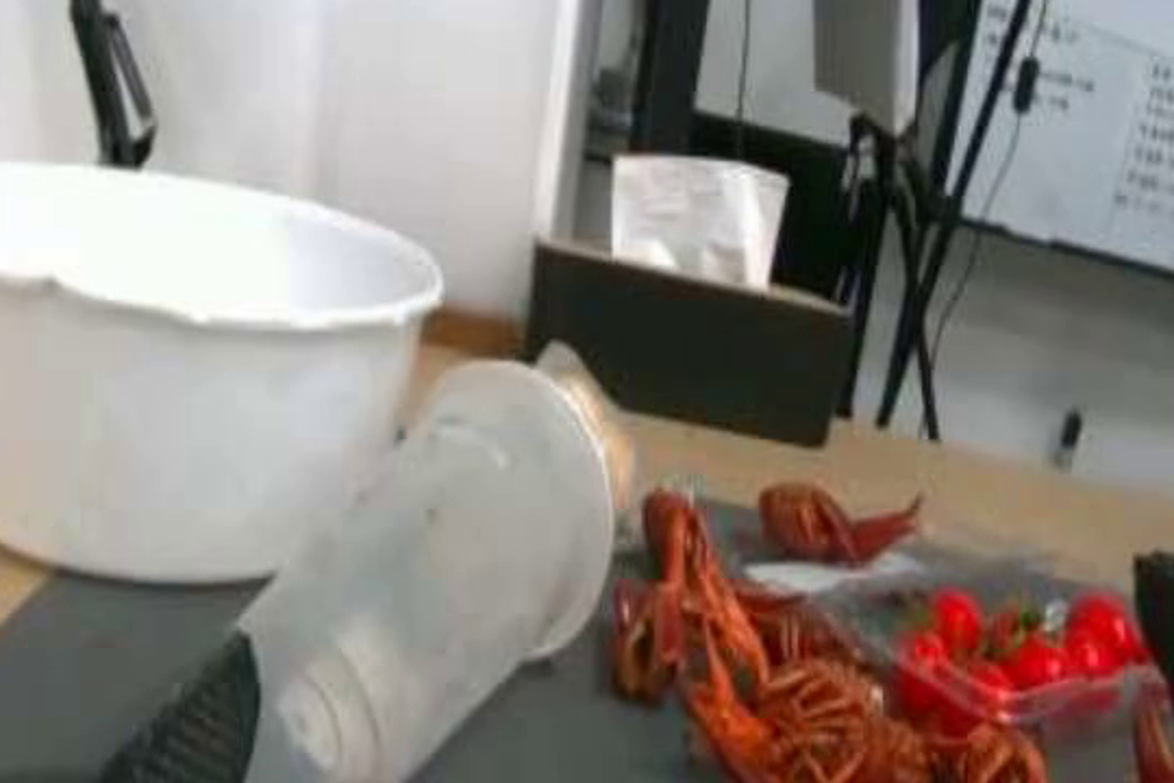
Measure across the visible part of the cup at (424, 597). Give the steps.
True size ≈ 7.5 cm
Edge pixels: (331, 518), (515, 674)
Apparent size = √((515 − 331)² + (674 − 518)²) = 241 px
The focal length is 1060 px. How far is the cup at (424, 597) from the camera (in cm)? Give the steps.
Depth = focal length × true size ÷ apparent size = 1060 × 7.5 ÷ 241 = 33.0 cm
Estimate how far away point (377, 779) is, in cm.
30.5
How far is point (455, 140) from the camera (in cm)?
78.7
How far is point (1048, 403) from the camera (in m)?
2.916
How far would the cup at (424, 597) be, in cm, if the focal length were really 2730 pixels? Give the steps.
Depth = focal length × true size ÷ apparent size = 2730 × 7.5 ÷ 241 = 85.0 cm
